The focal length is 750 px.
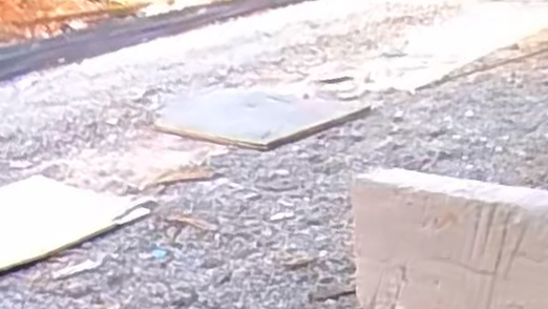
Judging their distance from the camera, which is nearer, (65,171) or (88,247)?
(88,247)

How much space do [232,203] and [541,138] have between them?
2.353ft

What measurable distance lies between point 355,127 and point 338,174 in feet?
1.17

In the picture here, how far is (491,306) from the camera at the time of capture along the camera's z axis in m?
0.86

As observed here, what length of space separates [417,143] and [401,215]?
2.697 ft

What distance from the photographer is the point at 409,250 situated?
0.94 metres

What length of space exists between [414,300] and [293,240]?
0.38 meters

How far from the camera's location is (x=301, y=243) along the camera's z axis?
128.1 cm

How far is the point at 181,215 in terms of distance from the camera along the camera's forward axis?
4.729ft

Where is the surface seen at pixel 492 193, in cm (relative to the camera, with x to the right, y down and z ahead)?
(25.8, 4.6, 87.3)

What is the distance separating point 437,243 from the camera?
904mm

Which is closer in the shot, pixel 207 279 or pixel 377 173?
pixel 377 173

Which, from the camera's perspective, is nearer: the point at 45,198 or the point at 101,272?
the point at 101,272

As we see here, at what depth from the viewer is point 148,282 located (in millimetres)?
1217

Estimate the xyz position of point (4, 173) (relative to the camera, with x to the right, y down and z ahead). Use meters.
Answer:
(-0.674, 0.050, 1.933)

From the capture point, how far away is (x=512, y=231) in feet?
2.70

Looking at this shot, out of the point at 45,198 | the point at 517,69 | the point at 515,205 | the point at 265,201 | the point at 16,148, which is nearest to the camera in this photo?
the point at 515,205

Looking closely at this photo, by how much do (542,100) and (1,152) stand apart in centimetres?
146.1

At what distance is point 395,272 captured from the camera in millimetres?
959

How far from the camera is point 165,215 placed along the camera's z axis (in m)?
1.46

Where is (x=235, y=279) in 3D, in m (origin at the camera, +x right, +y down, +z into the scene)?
(-0.060, 0.196, 1.183)

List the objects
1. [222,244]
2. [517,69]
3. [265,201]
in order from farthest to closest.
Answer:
[517,69]
[265,201]
[222,244]

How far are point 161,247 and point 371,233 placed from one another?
1.585 feet
